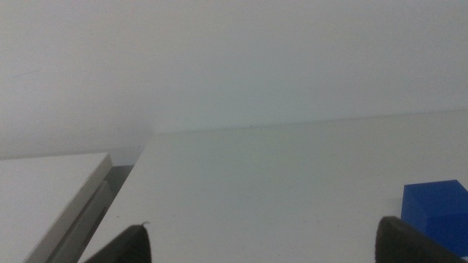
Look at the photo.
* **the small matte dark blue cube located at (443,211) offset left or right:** right 6 in
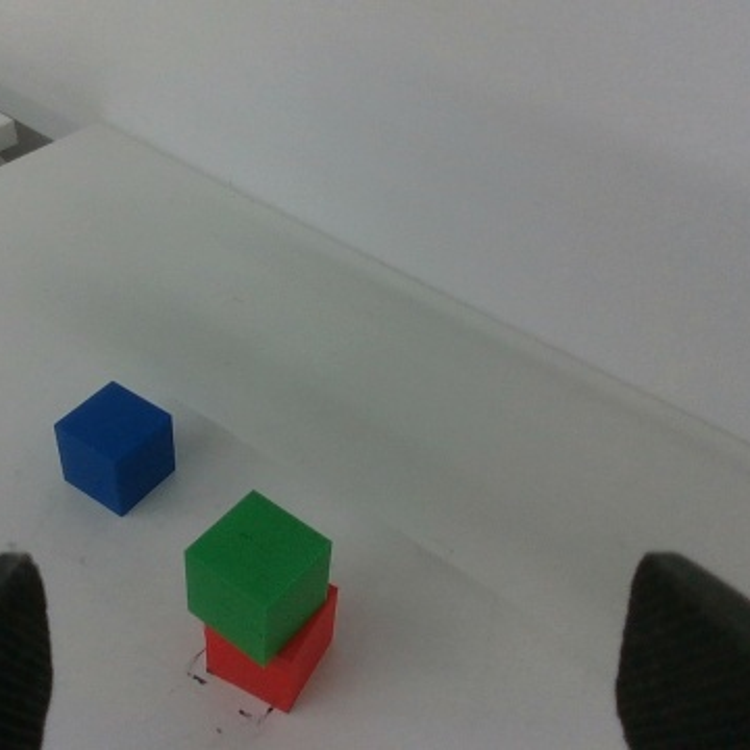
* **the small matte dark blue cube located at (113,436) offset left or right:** left 4 in
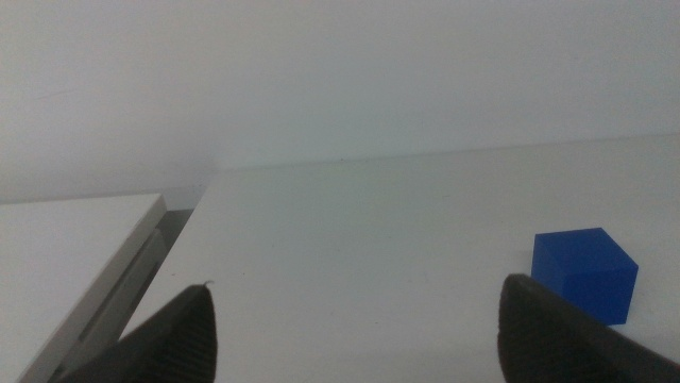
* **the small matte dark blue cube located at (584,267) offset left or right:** right 6 in
